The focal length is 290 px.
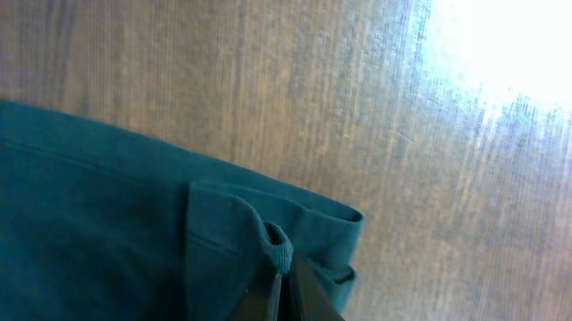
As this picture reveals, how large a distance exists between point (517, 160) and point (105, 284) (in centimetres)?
20.9

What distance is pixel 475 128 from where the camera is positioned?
0.12m

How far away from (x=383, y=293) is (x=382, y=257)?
1.9 centimetres

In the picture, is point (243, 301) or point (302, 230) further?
point (302, 230)

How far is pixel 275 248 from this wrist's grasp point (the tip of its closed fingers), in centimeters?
0.7

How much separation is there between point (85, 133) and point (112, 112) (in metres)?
0.02

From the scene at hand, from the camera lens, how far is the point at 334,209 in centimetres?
13.6

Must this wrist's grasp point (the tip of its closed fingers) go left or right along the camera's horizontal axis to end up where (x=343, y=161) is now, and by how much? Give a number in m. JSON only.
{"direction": "right", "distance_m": 0.028}

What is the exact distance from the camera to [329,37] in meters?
0.13

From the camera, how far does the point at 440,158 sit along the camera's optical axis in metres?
0.13

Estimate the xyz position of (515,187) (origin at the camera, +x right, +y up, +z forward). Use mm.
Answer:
(102, -12, 126)

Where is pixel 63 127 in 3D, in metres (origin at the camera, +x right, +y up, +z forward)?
(-0.110, 0.016, 0.144)

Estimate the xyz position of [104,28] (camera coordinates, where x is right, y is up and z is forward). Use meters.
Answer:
(-0.085, 0.062, 0.136)

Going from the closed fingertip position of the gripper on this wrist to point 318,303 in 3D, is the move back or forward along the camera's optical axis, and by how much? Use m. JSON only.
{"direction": "back", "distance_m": 0.035}

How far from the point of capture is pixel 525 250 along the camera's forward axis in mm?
129

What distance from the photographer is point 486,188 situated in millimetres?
127

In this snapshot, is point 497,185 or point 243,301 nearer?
point 243,301

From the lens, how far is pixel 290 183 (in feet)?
0.45

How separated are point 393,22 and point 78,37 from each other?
0.15 metres

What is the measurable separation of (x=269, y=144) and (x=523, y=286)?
0.439 ft

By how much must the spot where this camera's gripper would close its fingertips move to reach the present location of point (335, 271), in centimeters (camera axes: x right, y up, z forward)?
(2.5, -1.9, 4.5)

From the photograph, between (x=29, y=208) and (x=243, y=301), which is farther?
(x=29, y=208)

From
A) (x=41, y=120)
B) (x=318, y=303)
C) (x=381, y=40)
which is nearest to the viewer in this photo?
(x=318, y=303)

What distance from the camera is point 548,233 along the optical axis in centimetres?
12.7

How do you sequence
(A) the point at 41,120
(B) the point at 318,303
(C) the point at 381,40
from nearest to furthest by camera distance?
(B) the point at 318,303 → (C) the point at 381,40 → (A) the point at 41,120

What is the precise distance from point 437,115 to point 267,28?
0.275 ft

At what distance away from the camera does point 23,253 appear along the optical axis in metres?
0.15
